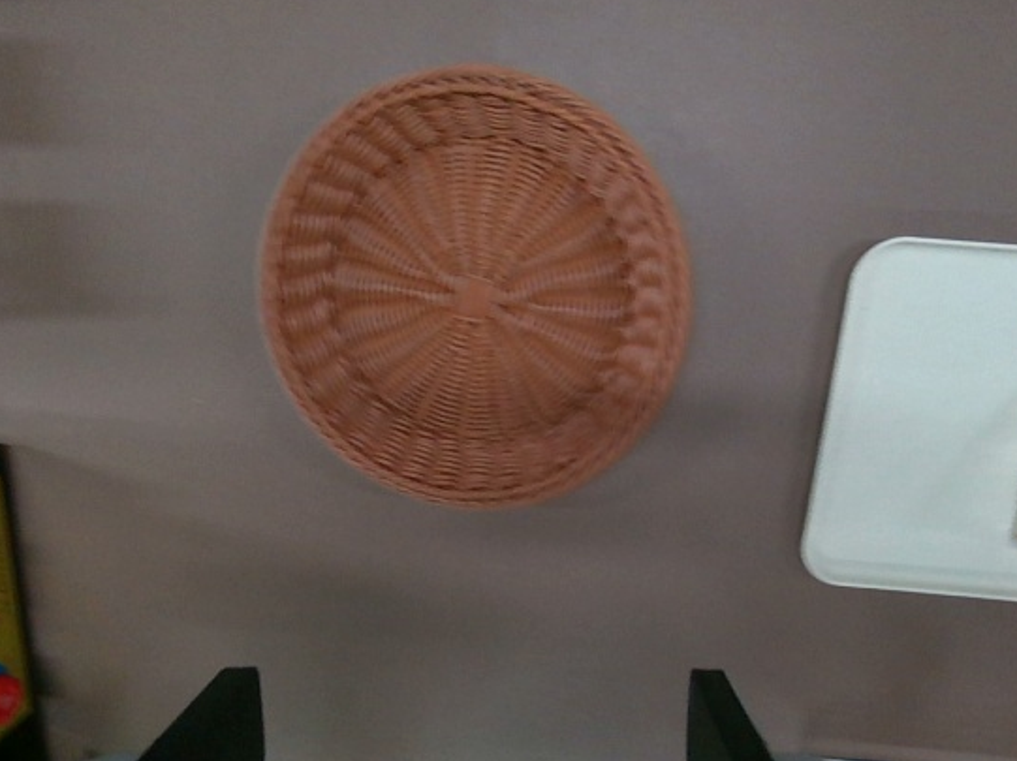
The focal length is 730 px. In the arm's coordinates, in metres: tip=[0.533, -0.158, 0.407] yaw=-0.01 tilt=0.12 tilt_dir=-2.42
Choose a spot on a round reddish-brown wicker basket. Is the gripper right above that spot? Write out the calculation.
Round reddish-brown wicker basket: at (478, 264)
Spot straight below the gripper: (563, 389)
Error right in the image: about -0.061 m
Error up in the image: about 0.091 m
Image right, in the arm's axes = (cos(yaw), sin(yaw)) = (cos(-0.01), sin(-0.01)) = (1.000, -0.010)
Image up, in the arm's axes = (-sin(yaw), cos(yaw)) = (0.010, 1.000)
Move = error right * image right + error up * image up = -0.061 * (1.000, -0.010) + 0.091 * (0.010, 1.000) = (-0.060, 0.092) m
New position = tip + move = (0.533, -0.158) + (-0.060, 0.092) = (0.473, -0.066) m
Distance to move = sqrt((-0.060)^2 + 0.092^2) = 0.110 m
Lined up (within 0.02 m)? 0.110 >= 0.02, so no
